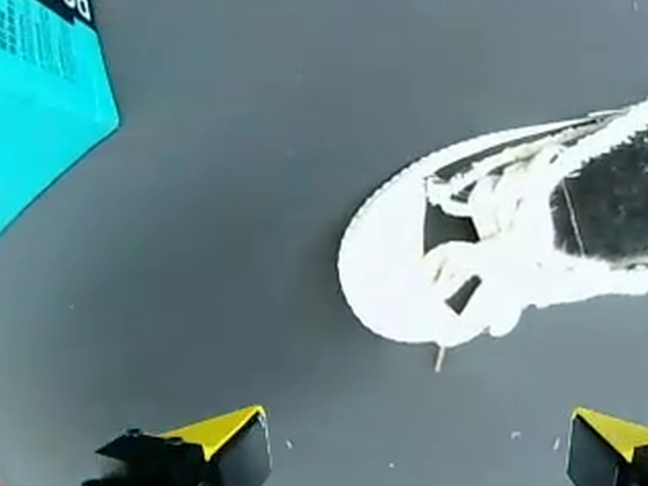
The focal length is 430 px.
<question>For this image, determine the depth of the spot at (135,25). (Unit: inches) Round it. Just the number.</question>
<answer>11</answer>
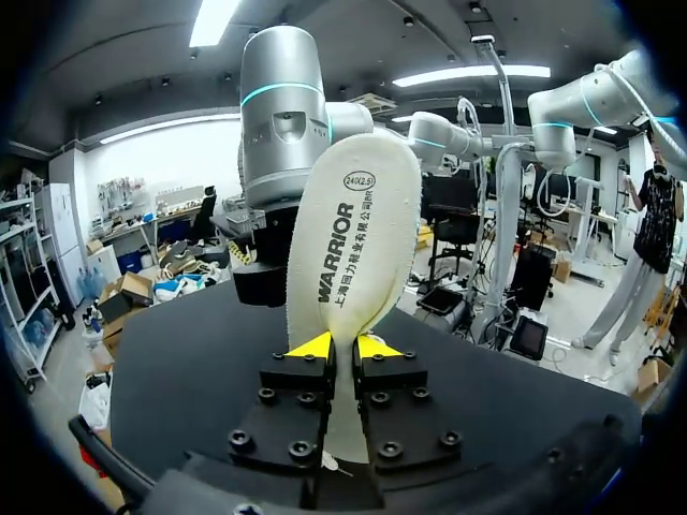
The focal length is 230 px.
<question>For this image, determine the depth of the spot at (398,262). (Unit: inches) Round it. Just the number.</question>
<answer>4</answer>
